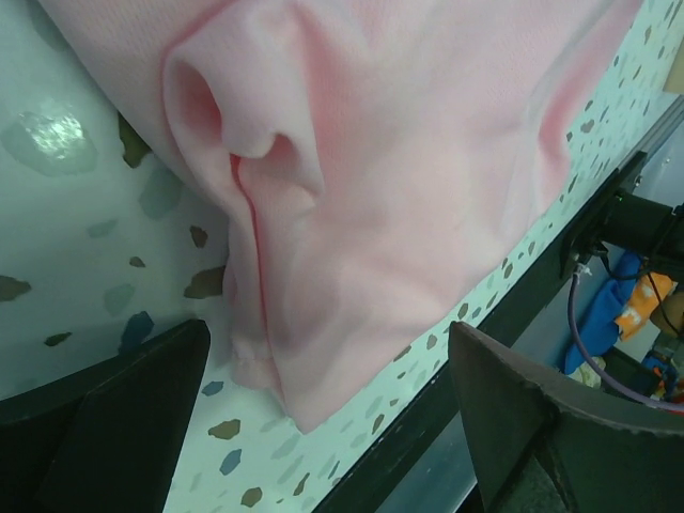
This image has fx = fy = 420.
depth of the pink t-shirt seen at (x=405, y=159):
15.7 centimeters
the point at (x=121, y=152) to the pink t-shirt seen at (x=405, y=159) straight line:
9.5 centimeters
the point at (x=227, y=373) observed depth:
17.3 centimeters
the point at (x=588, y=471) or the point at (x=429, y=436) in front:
the point at (x=588, y=471)
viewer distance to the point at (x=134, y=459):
9.7 centimeters
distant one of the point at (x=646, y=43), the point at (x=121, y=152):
the point at (x=646, y=43)
